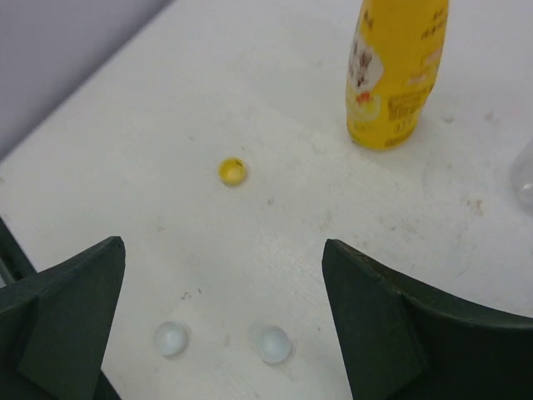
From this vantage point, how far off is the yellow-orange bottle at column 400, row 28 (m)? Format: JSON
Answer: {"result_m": 0.244}
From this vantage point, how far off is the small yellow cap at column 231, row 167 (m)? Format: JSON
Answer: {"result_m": 0.410}
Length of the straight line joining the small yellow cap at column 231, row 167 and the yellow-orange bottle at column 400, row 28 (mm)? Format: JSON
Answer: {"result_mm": 217}
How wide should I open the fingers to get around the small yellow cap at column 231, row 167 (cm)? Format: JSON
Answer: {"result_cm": 3.1}
